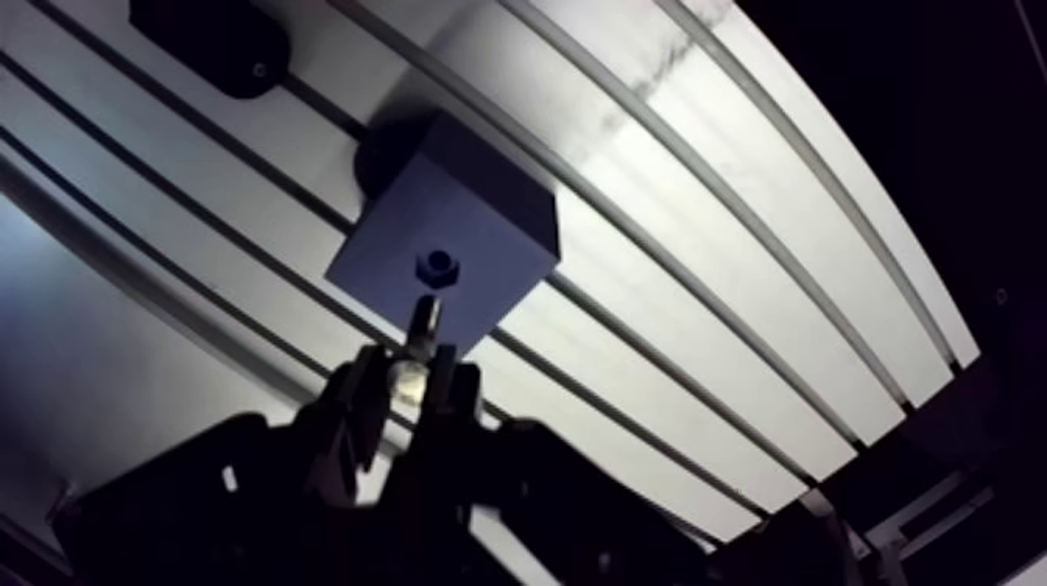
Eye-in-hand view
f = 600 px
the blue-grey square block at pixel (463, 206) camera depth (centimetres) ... 23.6
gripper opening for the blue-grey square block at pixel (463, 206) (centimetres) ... 7.4
